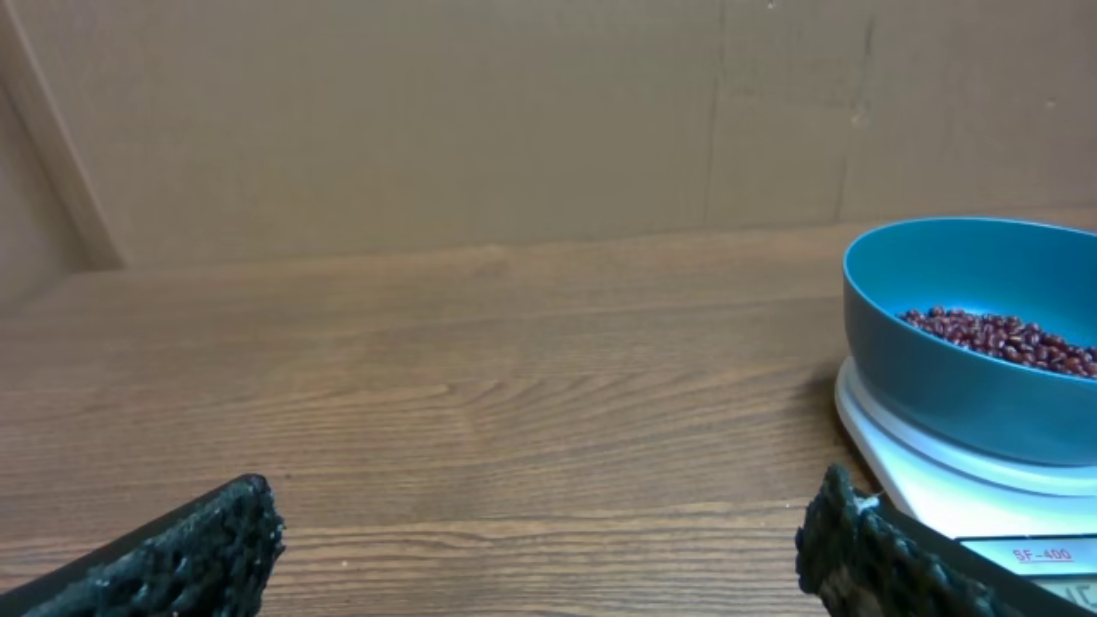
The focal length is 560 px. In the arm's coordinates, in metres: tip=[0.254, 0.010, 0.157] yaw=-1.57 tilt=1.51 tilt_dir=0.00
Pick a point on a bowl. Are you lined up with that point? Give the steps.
Bowl: at (1000, 266)
Where the gripper would land if lowered straight down: below the image
Gap right in the image ≈ 0.276 m
Gap up in the image ≈ 0.245 m
Image right, in the arm's axes = (cos(yaw), sin(yaw)) = (cos(-1.57), sin(-1.57)) = (0.001, -1.000)
Image up, in the arm's axes = (-sin(yaw), cos(yaw)) = (1.000, 0.001)
Move = gap right × image right + gap up × image up = 0.276 × (0.001, -1.000) + 0.245 × (1.000, 0.001) = (0.245, -0.276) m
Target = tip + move = (0.254, 0.010) + (0.245, -0.276) = (0.499, -0.266) m
Length of the move = √(0.245² + (-0.276)²) = 0.369 m
Lined up (within 0.02 m)? 0.369 ≥ 0.02, so no
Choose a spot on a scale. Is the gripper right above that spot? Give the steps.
Scale: at (1015, 508)
Where the gripper would land if lowered straight down: below the image
Gap right in the image ≈ 0.213 m
Gap up in the image ≈ 0.113 m
Image right, in the arm's axes = (cos(yaw), sin(yaw)) = (cos(-1.57), sin(-1.57)) = (0.001, -1.000)
Image up, in the arm's axes = (-sin(yaw), cos(yaw)) = (1.000, 0.001)
Move = gap right × image right + gap up × image up = 0.213 × (0.001, -1.000) + 0.113 × (1.000, 0.001) = (0.113, -0.213) m
Target = tip + move = (0.254, 0.010) + (0.113, -0.213) = (0.367, -0.203) m
Length of the move = √(0.113² + (-0.213)²) = 0.241 m
Lined up (within 0.02 m)? 0.241 ≥ 0.02, so no
